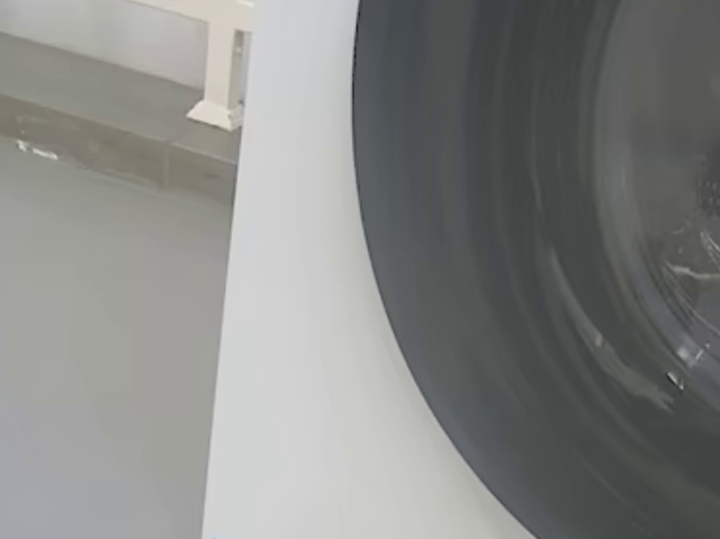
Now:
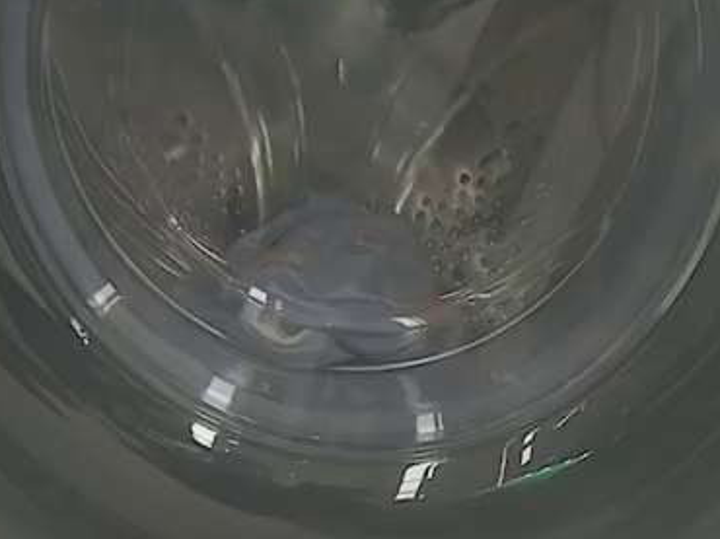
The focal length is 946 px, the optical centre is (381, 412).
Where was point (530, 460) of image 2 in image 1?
out of view
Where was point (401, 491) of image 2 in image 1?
out of view
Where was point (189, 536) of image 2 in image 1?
out of view
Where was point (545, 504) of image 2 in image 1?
out of view
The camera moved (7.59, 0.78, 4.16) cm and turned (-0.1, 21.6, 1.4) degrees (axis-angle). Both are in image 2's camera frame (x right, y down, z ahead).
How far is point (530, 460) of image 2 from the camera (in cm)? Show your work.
In image 1: out of view, so can't triangulate
Depth: about 42.0 cm
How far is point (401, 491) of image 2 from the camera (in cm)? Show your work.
In image 1: out of view, so can't triangulate
Depth: about 42.6 cm
